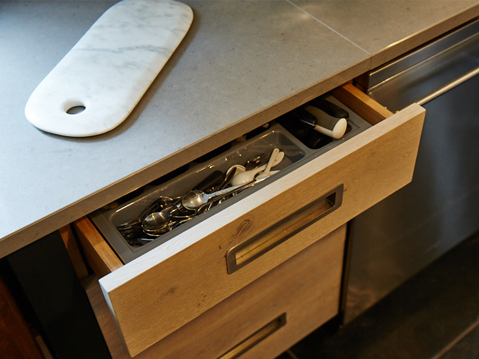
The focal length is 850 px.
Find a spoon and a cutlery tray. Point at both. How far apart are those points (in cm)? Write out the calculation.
Spoon: at (204, 197), depth ~ 138.3 cm
Cutlery tray: at (209, 167), depth ~ 144.0 cm
Difference across the image ~ 5.0 cm
Depth difference = 144.0 - 138.3 = 5.7 cm
Straight-line distance = sqrt(difference across the image**2 + depth difference**2) = sqrt(5.0**2 + 5.7**2) = 7.6 cm
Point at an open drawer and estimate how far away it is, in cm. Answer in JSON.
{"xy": [257, 228], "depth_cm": 129.1}
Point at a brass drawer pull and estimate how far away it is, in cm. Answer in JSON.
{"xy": [283, 230], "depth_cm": 138.0}
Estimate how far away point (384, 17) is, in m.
1.558
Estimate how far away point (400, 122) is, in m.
1.367
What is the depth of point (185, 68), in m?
1.452
